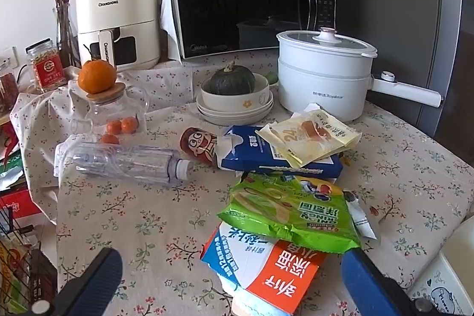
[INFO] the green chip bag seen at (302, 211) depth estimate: 28.5 cm
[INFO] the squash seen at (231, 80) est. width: 9.6 cm
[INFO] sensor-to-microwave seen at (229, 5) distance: 53.8 cm
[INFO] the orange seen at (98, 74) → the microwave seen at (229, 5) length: 34.9 cm
